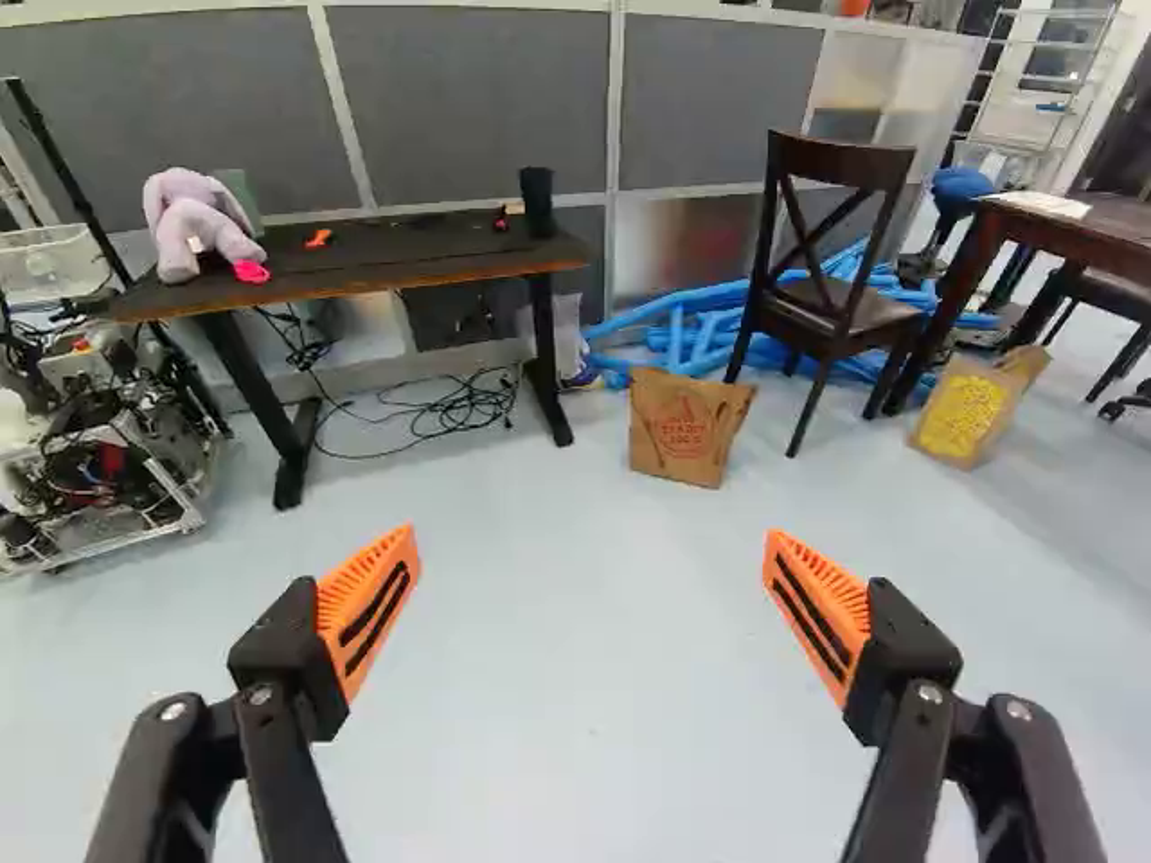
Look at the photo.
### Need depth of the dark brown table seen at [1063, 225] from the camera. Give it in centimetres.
Roughly 104.5 centimetres from the viewpoint.

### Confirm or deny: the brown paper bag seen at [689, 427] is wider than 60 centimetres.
No.

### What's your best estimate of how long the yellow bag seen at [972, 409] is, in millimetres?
Around 409 millimetres long.

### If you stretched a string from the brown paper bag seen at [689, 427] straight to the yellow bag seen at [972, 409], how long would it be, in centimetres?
It's about 92.6 centimetres.

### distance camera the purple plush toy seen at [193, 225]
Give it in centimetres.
About 94.5 centimetres.

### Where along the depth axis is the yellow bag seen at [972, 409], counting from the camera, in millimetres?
Maybe 1378 millimetres.

